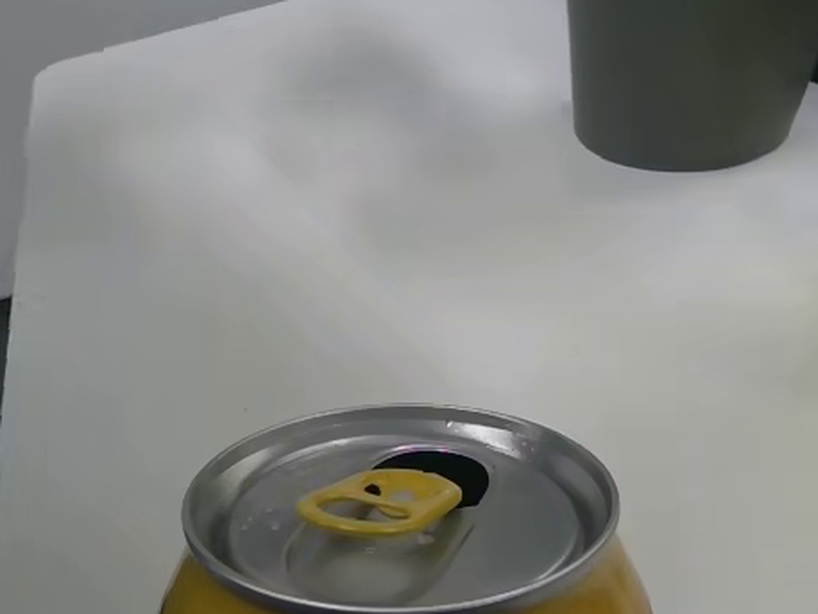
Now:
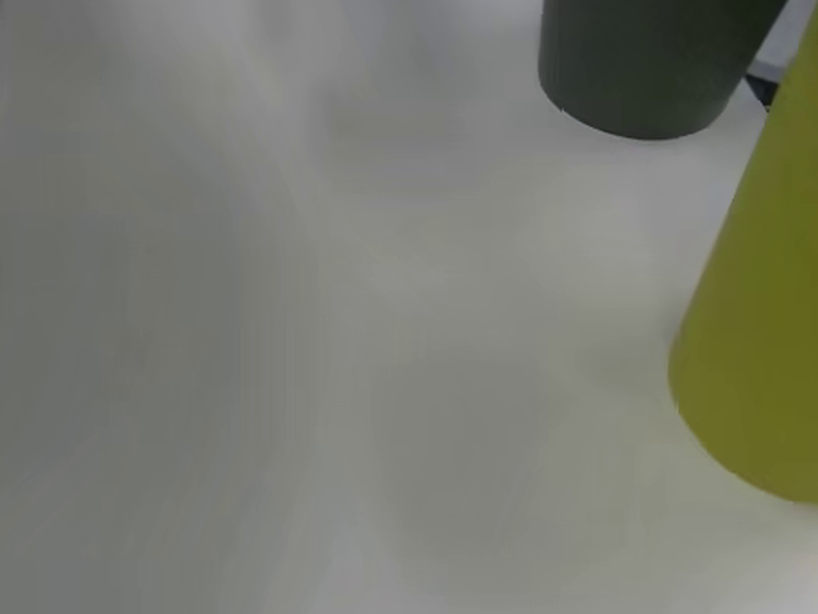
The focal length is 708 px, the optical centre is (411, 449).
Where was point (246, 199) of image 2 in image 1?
[308, 314]
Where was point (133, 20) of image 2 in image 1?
[156, 192]
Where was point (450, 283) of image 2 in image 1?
[569, 345]
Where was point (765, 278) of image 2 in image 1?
out of view
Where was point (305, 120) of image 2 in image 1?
[352, 233]
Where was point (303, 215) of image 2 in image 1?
[377, 315]
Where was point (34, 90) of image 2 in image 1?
[63, 267]
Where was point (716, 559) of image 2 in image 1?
out of view
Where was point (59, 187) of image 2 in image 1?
[99, 345]
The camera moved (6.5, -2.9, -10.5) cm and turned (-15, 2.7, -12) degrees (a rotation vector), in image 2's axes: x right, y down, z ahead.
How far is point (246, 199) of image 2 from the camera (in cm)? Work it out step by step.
Match in image 1: (308, 314)
Lens distortion: small
With the camera's turn undone = (308, 314) rotated by (15, -2.7, 12) degrees = (317, 81)
Parallax in y = 81 - 199 = -118 px
Pixels from centre = 81 - 449 = -368 px
Depth = (focal length · move down - pixels from centre · move ahead) / parallax = (708 · (-2.9) - (-368) · (-10.5)) / (-118) = (-2053.2 - 3864) / (-118) = -5917.2 / (-118) = 50.1 cm
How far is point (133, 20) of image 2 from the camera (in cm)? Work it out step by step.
Match in image 1: (156, 192)
Lens distortion: too large to triangulate
Estimated depth ≈ 60.2 cm
